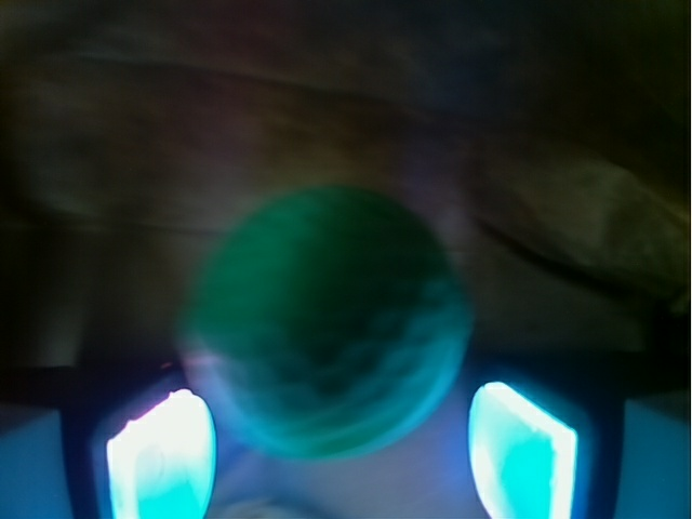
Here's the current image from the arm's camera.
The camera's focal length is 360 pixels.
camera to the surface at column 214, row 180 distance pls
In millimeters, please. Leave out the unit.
69
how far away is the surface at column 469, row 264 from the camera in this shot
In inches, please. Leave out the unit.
2.7
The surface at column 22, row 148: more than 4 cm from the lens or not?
Yes.
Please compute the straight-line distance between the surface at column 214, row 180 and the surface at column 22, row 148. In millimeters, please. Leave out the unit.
37
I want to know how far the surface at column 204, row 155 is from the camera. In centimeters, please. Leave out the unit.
6.6
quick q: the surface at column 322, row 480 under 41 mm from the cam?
No.
